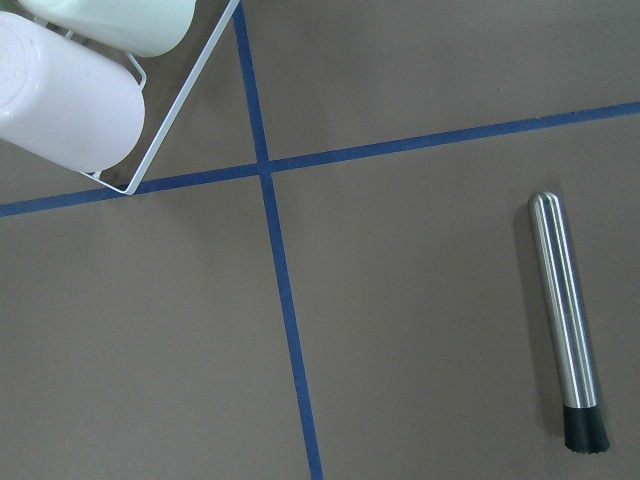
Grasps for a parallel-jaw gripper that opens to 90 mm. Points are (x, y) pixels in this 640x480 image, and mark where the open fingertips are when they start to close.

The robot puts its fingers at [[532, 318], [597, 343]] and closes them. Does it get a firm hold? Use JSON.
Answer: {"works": true}

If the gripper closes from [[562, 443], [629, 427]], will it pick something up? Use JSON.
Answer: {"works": false, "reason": "off_balance"}

